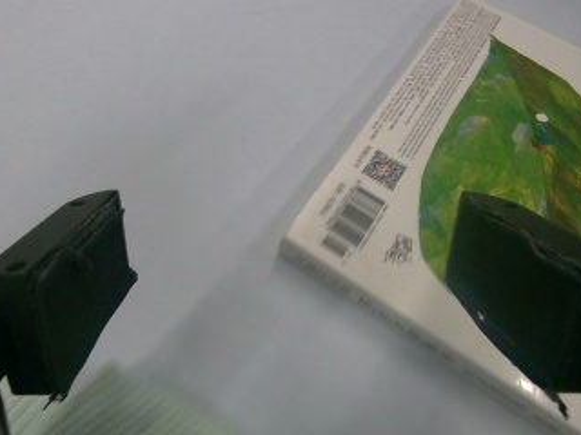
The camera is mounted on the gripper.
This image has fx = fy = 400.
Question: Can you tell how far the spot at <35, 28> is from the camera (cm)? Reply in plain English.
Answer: The distance between the lens and the spot at <35, 28> is 19.2 cm.

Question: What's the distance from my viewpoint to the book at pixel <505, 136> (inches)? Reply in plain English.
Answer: Seen from the camera, the book at pixel <505, 136> lies at a depth of 7.1 in.

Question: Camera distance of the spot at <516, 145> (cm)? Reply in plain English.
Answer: The spot at <516, 145> sits 17.9 cm from the camera.

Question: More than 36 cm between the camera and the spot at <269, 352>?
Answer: No

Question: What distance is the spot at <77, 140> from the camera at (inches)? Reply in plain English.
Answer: The distance between the lens and the spot at <77, 140> is 6.6 in.

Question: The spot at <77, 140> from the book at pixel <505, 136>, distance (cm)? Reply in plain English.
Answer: The distance from the spot at <77, 140> to the book at pixel <505, 136> is 19.1 cm.

